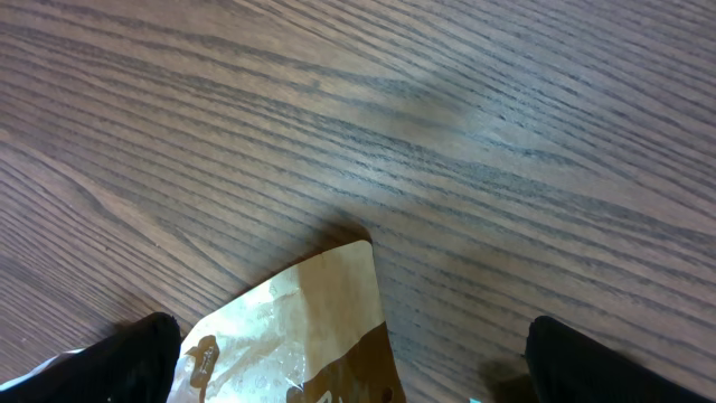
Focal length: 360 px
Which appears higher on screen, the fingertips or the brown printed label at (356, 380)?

In the 2D image, the fingertips appear higher than the brown printed label at (356, 380).

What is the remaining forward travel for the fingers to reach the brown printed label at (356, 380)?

1.5in more.

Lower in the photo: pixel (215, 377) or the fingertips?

Pixel (215, 377) is lower in the photo.

